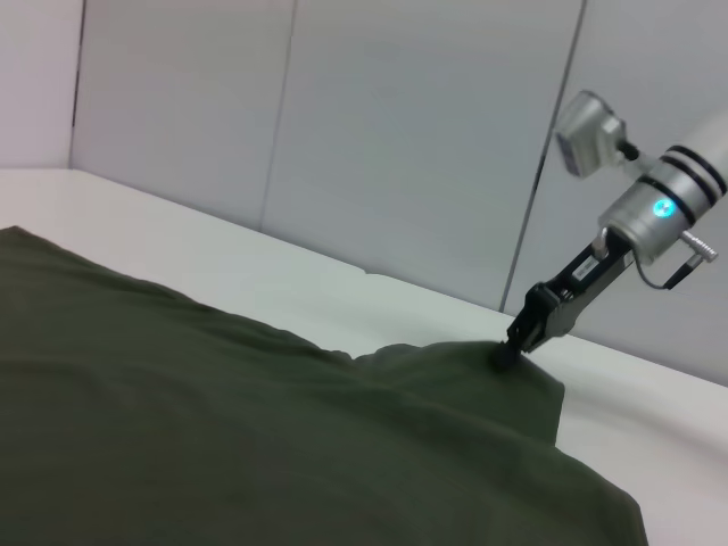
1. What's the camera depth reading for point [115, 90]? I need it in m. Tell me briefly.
Depth: 1.105 m.
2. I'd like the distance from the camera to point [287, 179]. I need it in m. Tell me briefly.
Looks like 1.003 m.
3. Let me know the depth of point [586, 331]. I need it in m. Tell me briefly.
0.845 m from the camera.
